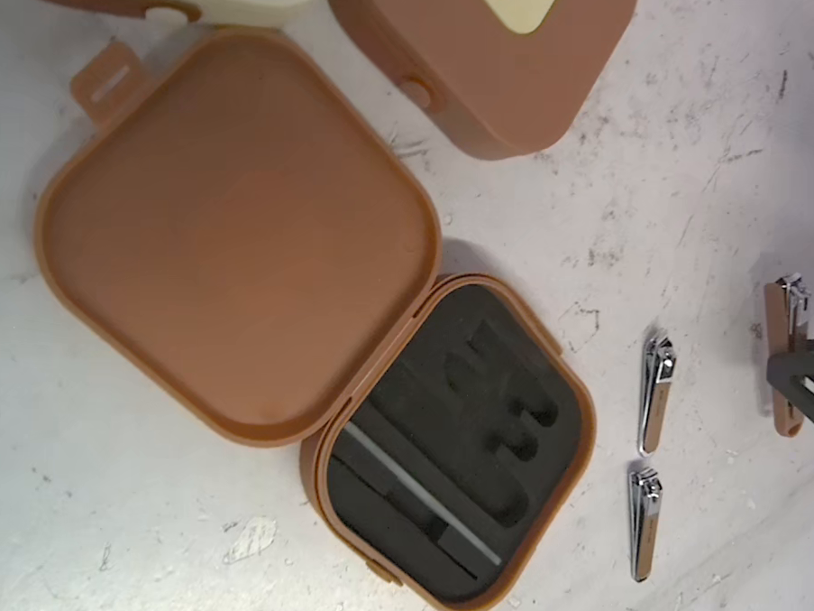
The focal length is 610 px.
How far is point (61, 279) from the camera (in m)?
0.177
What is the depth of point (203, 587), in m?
0.210
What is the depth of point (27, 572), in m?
0.184
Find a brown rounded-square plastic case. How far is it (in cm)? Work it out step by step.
Location: (237, 229)
Opposite edges: (72, 83), (562, 503)
Size in the image = √((562 − 72)² + (503 − 83)²) = 645 px
Physical size ≈ 22.9 cm
Depth = focal length × physical size / size in the image = 610 × 22.9 / 645 = 21.7 cm
